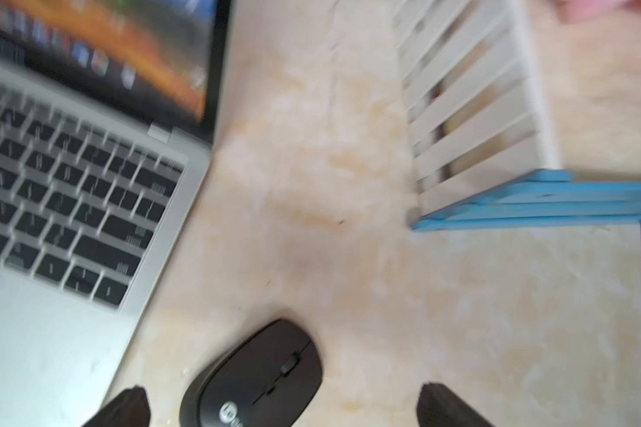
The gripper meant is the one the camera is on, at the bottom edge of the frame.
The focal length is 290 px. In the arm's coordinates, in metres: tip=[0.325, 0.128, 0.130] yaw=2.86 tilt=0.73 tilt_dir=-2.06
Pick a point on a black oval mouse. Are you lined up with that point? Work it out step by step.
Black oval mouse: pixel (253, 397)
Where the gripper would land if lowered straight down: (255, 368)
Offset right in the picture ≈ -0.001 m
Offset up in the picture ≈ -0.015 m
Picture right, in the arm's axes = (cos(yaw), sin(yaw)) = (cos(2.86), sin(2.86)) = (-0.961, 0.278)
Picture up, in the arm's axes = (-sin(yaw), cos(yaw)) = (-0.278, -0.961)
Move = offset right · picture right + offset up · picture up = -0.001 · (-0.961, 0.278) + (-0.015) · (-0.278, -0.961) = (0.005, 0.014) m
Goal = tip + move = (0.325, 0.128) + (0.005, 0.014) = (0.330, 0.142) m
Length of the move = √(0.005² + 0.014²) = 0.015 m
Lined up (within 0.02 m)? 0.015 < 0.02, so yes
